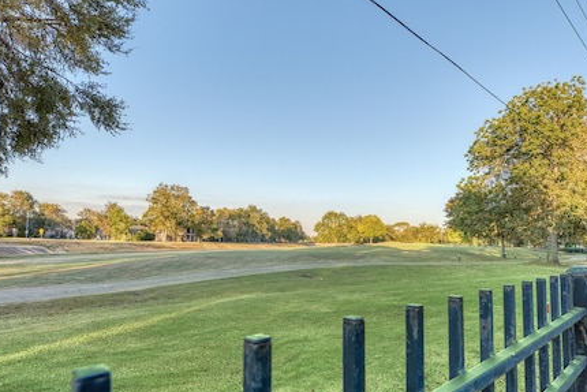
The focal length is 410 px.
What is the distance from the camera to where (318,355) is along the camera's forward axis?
4860mm

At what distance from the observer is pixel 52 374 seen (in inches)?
172

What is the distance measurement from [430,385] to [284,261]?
17761mm

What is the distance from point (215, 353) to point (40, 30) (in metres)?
5.18

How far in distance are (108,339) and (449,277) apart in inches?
438

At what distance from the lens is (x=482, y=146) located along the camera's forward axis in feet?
80.2

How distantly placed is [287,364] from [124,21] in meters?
5.85

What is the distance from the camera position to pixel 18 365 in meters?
4.70

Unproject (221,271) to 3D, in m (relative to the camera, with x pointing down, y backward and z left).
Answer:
(3.23, -17.32, 3.00)

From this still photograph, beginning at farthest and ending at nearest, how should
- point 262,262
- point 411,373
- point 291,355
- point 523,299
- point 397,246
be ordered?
1. point 397,246
2. point 262,262
3. point 291,355
4. point 523,299
5. point 411,373

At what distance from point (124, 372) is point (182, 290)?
7342 millimetres

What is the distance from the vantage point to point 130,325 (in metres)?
6.74

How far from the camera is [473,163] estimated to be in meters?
24.9

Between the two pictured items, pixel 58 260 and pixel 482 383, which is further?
pixel 58 260

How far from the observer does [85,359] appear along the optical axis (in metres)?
4.92

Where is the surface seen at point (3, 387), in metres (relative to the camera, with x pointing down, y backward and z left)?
(1.88, -4.01, 2.82)

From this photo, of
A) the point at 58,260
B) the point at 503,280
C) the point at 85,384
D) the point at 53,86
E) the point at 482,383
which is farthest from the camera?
the point at 58,260

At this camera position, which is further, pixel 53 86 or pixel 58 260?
pixel 58 260

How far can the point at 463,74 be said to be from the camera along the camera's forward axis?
8590 millimetres

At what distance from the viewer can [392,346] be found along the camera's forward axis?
17.2 ft

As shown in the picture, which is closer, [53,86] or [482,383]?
[482,383]

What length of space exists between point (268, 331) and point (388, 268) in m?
11.7

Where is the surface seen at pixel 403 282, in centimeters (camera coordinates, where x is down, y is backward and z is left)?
(275, -1268, -350)
